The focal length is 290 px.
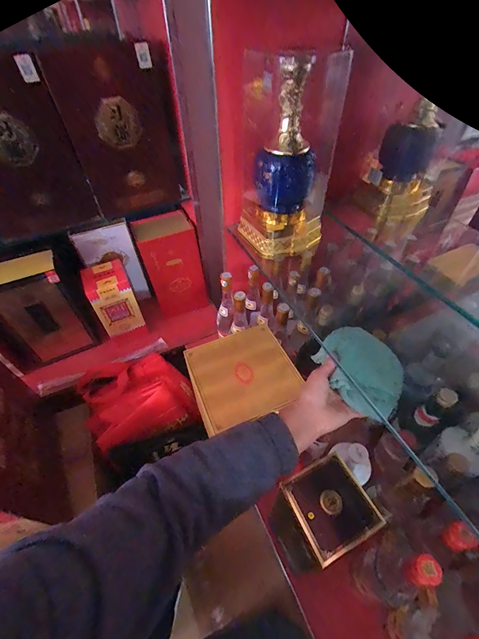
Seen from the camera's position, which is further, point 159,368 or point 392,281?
point 159,368

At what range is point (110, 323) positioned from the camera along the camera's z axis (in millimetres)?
847

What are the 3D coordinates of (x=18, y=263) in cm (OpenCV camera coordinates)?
(-59.3, -15.0, 78.1)

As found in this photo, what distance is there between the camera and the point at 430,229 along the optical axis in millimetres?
1306

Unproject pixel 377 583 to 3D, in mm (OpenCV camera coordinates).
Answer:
(230, 441, 487)

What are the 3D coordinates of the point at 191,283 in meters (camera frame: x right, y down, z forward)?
(-0.157, -0.119, 0.960)

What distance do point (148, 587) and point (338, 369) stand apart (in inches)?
12.69

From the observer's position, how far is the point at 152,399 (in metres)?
0.76

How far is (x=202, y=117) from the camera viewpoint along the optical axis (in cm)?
67.5

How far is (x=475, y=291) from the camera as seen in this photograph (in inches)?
25.08

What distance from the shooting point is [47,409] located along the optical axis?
809 mm

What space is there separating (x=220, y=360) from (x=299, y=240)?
28.8 centimetres

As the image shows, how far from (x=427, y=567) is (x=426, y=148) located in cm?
73.8

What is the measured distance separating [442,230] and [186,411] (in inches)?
55.56

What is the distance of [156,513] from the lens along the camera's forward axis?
0.27m

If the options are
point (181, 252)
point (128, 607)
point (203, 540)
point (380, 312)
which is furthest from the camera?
point (181, 252)

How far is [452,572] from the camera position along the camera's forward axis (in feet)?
1.50

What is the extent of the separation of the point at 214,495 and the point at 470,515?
1.743 ft

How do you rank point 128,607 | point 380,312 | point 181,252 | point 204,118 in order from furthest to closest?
1. point 181,252
2. point 380,312
3. point 204,118
4. point 128,607

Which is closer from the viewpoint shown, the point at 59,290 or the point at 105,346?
the point at 59,290

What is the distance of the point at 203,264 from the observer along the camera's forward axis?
0.94 meters

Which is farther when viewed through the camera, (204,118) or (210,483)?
(204,118)

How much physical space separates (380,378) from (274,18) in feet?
1.90
